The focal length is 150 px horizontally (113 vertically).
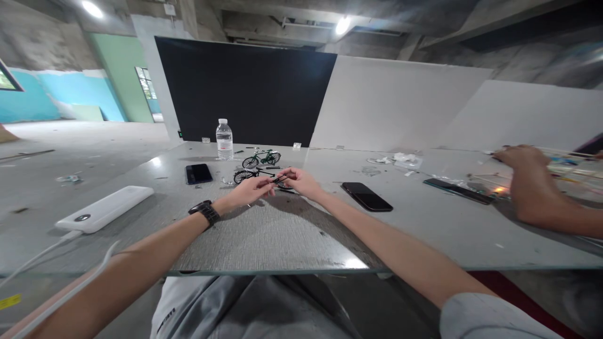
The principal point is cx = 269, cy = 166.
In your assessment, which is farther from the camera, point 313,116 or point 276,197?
point 313,116

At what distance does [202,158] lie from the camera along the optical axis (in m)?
0.66

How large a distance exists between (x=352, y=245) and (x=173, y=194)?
0.45m

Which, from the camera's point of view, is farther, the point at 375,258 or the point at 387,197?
the point at 387,197

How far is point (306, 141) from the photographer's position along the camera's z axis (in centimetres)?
92.5

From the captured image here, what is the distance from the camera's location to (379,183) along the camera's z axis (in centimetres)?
55.7

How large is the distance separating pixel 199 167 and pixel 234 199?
12.63 inches

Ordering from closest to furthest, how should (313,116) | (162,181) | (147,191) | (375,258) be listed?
(375,258) → (147,191) → (162,181) → (313,116)

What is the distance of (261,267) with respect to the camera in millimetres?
238

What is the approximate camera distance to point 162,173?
20.22 inches

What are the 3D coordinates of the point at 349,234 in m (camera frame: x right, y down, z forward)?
(0.170, 0.190, 0.309)

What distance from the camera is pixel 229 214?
34.2 cm

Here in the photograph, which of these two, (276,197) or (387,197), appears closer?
(276,197)

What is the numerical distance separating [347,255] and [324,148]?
0.81 metres

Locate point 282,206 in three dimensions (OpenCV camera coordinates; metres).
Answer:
(0.035, 0.139, 0.383)

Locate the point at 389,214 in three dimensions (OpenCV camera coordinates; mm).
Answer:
(322, 168, 389)

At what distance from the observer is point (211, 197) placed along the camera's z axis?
1.309 feet

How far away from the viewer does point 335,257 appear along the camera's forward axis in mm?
262

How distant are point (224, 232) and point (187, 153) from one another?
581 millimetres

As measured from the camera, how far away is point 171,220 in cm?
31.9

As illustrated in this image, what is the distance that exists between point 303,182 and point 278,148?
57.3cm

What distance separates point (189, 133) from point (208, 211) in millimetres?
767

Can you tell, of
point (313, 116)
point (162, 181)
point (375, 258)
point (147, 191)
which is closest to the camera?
point (375, 258)
